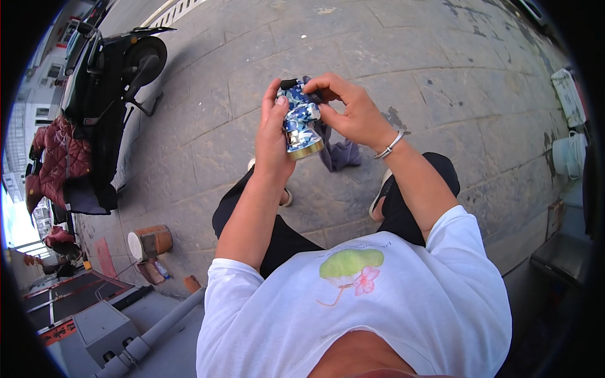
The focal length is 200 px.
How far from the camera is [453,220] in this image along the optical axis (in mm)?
232

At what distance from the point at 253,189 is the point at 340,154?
51.3cm

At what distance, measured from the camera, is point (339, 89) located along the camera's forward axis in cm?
21.2

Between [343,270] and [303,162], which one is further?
[303,162]

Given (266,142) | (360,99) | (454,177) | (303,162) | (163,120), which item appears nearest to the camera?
(360,99)

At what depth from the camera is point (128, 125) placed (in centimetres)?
108.6

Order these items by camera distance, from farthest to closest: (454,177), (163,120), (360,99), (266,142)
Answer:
(163,120), (454,177), (266,142), (360,99)

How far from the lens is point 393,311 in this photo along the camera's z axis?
0.17 m

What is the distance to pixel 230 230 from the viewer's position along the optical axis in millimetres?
302

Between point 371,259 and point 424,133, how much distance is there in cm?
68.8

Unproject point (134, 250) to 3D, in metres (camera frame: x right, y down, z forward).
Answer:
(-0.913, 0.333, 0.734)

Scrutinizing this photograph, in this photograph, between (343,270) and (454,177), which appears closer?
(343,270)

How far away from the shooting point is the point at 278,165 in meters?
0.26

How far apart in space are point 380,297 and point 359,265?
75 mm

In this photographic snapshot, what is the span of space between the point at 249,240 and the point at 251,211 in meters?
0.06

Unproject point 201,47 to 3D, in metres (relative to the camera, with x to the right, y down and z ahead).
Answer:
(-0.667, -0.959, 0.917)

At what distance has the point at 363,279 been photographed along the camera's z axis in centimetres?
24.9

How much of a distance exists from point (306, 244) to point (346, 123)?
36.7cm

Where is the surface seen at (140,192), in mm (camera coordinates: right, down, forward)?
(-1156, 23, 1050)

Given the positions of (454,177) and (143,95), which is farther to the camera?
(143,95)

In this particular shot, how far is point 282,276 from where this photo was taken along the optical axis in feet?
1.00

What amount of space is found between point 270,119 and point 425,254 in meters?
0.29

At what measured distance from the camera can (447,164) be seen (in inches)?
13.12
